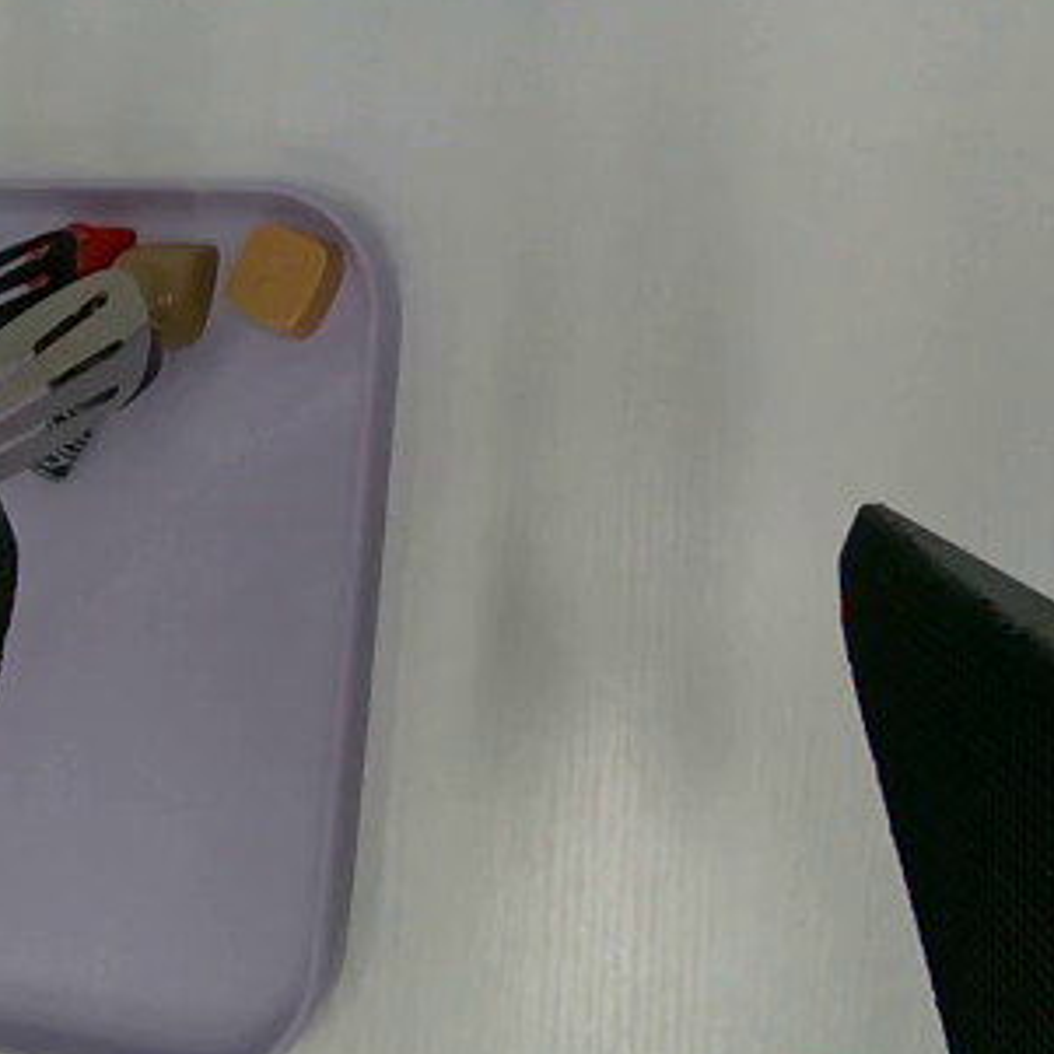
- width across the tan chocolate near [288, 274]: 27 mm.
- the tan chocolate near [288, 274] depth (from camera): 343 mm.
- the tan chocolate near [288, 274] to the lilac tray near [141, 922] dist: 164 mm.
